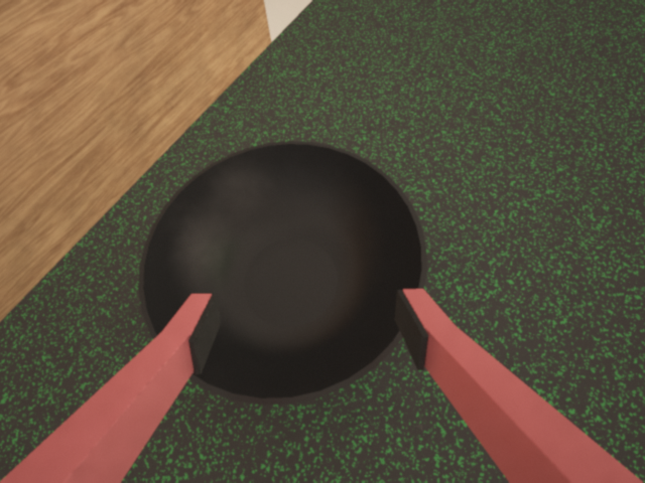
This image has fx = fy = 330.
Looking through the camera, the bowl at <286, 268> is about 26.4cm away.
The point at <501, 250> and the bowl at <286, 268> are 16.9cm apart.
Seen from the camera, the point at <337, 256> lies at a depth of 26.6cm.
